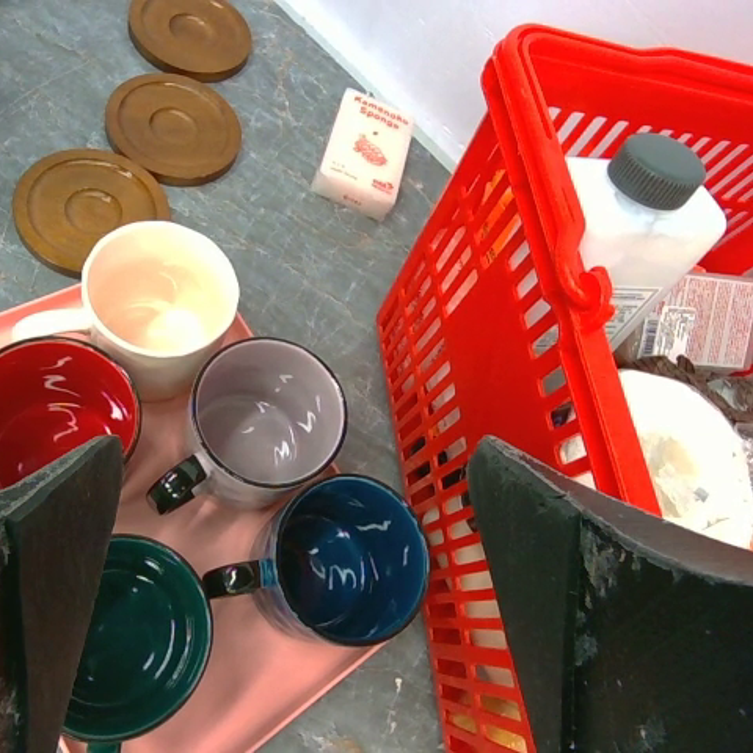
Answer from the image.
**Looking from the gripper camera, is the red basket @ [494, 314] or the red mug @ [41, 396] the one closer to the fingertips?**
the red basket

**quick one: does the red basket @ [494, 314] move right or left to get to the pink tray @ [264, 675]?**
left

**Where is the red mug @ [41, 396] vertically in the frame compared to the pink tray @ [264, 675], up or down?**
up

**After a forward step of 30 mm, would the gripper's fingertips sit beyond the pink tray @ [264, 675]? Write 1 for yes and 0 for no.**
1

